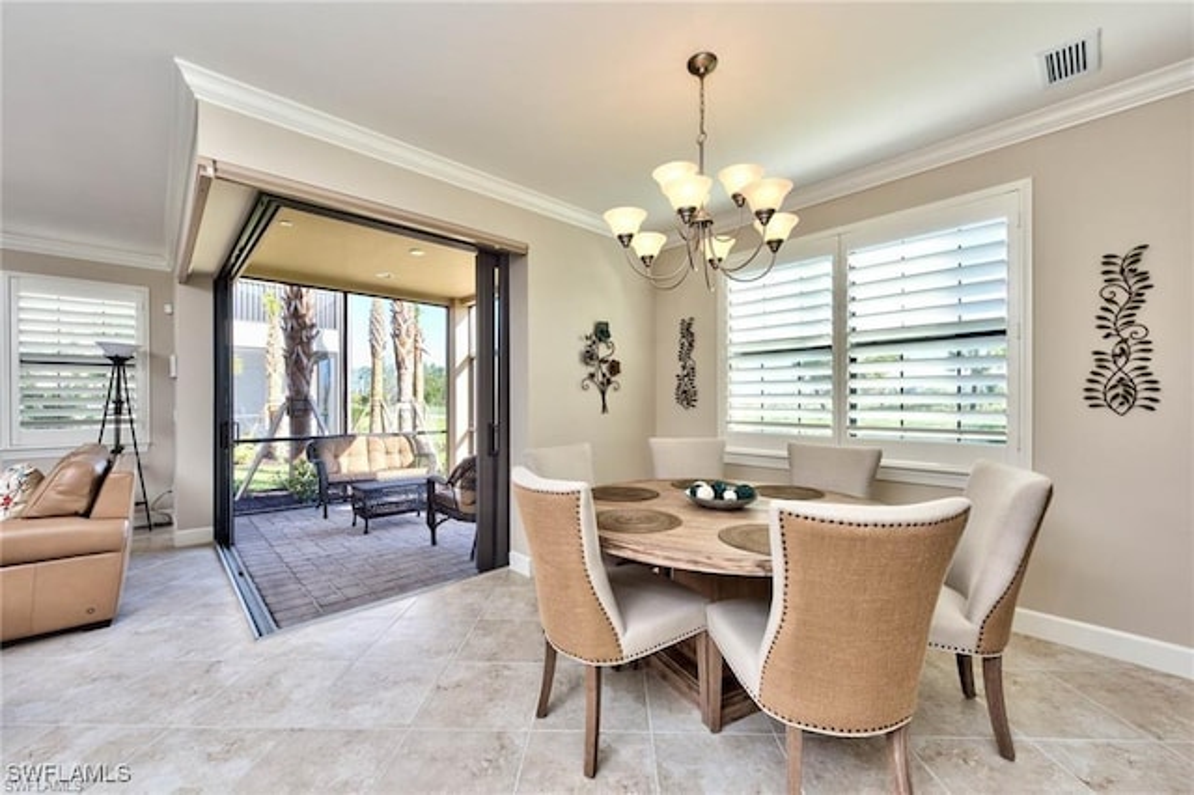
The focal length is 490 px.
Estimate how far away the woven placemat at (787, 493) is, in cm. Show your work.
Opposite edges: (757, 491), (825, 494)
Physical span ≈ 35.1 cm
Span in the image = √((825 - 757)² + (494 - 491)²) = 68 px
Depth = focal length × physical span / span in the image = 490 × 35.1 / 68 = 252.9 cm
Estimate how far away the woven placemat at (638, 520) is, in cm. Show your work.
Opposite edges: (596, 520), (681, 521)
Physical span ≈ 35.3 cm
Span in the image = √((681 - 596)² + (521 - 520)²) = 85 px
Depth = focal length × physical span / span in the image = 490 × 35.3 / 85 = 203.5 cm
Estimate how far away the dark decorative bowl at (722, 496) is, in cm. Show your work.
Opposite edges: (685, 491), (756, 498)
Physical span ≈ 32.6 cm
Span in the image = √((756 - 685)² + (498 - 491)²) = 71 px
Depth = focal length × physical span / span in the image = 490 × 32.6 / 71 = 225.0 cm
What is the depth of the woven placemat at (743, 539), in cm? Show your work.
Opposite edges: (719, 538), (770, 538)
Physical span ≈ 18.5 cm
Span in the image = 770 - 719 = 51 px
Depth = focal length × physical span / span in the image = 490 × 18.5 / 51 = 177.7 cm
